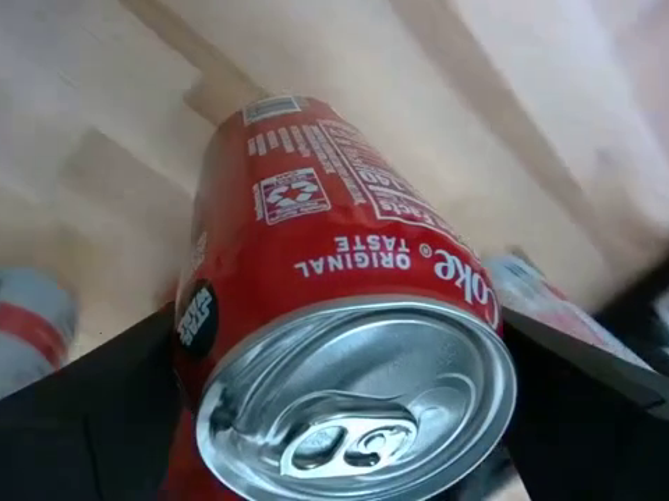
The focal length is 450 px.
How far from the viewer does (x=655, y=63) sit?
0.224m

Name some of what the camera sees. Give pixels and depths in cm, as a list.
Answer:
- red cola can [331,251]: 7.0 cm

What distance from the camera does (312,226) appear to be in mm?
74

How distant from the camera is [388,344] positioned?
71mm

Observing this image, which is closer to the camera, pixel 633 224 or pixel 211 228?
pixel 211 228

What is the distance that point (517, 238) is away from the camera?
25.8 cm

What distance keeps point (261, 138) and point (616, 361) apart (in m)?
0.088

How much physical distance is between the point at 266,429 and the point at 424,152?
0.169 m

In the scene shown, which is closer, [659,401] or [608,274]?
[659,401]

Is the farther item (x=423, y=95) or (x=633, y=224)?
(x=633, y=224)

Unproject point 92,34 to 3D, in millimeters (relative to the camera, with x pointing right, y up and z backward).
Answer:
(-87, 78, -155)

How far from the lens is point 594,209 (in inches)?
10.29

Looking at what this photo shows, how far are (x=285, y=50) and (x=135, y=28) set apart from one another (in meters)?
0.056

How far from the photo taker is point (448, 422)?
8.2 cm

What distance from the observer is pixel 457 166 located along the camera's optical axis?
22.4cm

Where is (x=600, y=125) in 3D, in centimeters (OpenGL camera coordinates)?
(13.1, 6.2, -23.4)

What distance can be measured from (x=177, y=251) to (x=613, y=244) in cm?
24.8

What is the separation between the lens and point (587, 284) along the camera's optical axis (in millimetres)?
291
